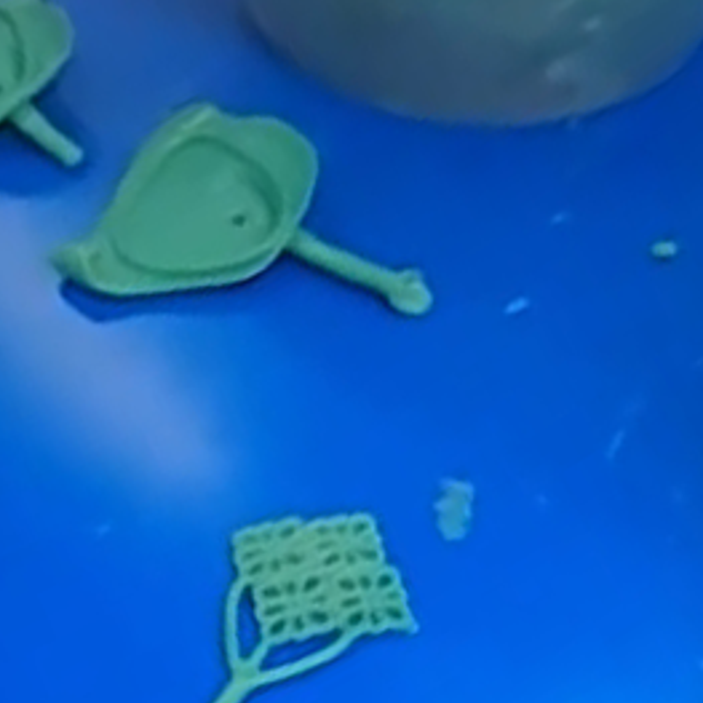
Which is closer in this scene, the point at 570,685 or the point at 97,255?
the point at 570,685

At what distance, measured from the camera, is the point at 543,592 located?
31.5 cm

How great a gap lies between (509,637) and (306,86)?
6.26 inches

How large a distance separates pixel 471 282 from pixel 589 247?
0.093 feet

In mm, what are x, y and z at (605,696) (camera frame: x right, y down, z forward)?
(43, 59, 301)

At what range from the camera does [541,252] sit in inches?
14.61

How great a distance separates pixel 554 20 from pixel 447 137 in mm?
45

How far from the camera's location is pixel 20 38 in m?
0.406

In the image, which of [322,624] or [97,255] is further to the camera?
[97,255]

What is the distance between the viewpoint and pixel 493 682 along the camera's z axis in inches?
12.02

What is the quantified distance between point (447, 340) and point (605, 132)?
7.6 centimetres

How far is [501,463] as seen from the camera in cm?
33.5

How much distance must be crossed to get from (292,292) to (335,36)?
6.9 cm

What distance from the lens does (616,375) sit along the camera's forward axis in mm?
348

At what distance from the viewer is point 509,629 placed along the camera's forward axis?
1.019 feet

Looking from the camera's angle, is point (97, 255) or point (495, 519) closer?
point (495, 519)

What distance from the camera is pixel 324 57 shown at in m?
0.408

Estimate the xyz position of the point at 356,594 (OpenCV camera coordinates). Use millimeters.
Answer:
(1, 42, 310)

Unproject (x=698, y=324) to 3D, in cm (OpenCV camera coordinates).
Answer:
(7.1, -0.5, 35.6)

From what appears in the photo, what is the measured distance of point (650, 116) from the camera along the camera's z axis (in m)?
0.406

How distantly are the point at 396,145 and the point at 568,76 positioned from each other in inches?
1.64
